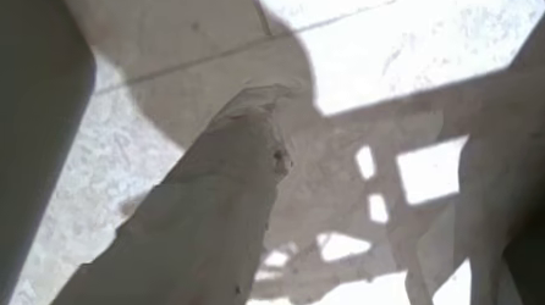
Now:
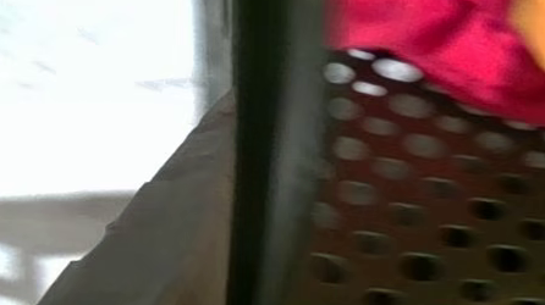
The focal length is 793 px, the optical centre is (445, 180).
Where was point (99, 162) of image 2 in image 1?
[428, 64]
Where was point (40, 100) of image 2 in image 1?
[379, 21]
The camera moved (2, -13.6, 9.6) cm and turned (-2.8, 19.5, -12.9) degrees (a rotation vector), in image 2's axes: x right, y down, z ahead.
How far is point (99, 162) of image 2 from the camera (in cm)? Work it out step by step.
In image 1: (428, 64)
Lens distortion: small
Corrected for the turn = (428, 64) rotated by (2.8, -19.5, 12.9) degrees = (180, -17)
Shift in y = -17 - 162 = -179 px
Pixels from centre = -17 - 180 = -197 px
Depth = (focal length × move down - pixels from centre × move ahead) / shift = (793 × (-13.6) - (-197) × 9.6) / (-179) = (-10784.8 - (-1891.2)) / (-179) = -8893.6 / (-179) = 49.7 cm
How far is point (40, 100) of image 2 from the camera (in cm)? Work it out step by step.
In image 1: (379, 21)
Lens distortion: small
Corrected for the turn = (379, 21) rotated by (2.8, -19.5, 12.9) degrees = (135, -79)
Shift in y = -79 - 100 = -179 px
Pixels from centre = -79 - 180 = -259 px
Depth = (focal length × move down - pixels from centre × move ahead) / shift = (793 × (-13.6) - (-259) × 9.6) / (-179) = (-10784.8 - (-2486.4)) / (-179) = -8298.4 / (-179) = 46.4 cm
